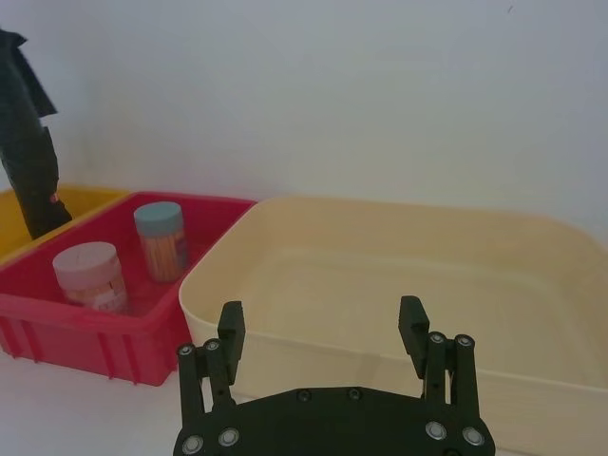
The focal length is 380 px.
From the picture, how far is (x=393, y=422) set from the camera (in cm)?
10.4

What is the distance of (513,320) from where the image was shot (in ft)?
1.183

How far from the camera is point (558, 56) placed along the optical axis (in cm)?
32.1

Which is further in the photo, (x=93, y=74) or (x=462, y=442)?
(x=93, y=74)

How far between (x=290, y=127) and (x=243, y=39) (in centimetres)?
10.0

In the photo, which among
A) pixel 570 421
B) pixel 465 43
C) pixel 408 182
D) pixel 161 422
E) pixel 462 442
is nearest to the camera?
pixel 462 442

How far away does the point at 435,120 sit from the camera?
37.9cm

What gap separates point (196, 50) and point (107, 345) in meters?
0.306

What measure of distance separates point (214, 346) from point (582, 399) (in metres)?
0.197

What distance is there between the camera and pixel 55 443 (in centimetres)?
26.0

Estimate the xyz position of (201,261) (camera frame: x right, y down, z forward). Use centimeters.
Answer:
(-8.4, 2.8, 31.4)

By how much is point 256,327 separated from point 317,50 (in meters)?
0.279

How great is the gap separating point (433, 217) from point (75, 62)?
0.466m

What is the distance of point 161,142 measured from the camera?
1.567 ft

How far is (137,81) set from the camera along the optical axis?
0.443m

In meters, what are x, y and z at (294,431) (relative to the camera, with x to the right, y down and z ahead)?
(-0.002, 0.056, 0.102)

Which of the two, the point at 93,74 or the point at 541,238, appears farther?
the point at 93,74

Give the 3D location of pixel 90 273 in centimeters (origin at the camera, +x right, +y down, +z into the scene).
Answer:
(-17.5, 3.7, 30.8)

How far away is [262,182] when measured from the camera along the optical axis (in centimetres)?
46.6

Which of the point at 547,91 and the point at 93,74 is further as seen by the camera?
the point at 93,74

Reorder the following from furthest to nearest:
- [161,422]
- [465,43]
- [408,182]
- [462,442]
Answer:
1. [408,182]
2. [465,43]
3. [161,422]
4. [462,442]

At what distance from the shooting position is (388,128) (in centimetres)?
39.5

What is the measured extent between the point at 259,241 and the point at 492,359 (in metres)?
0.268
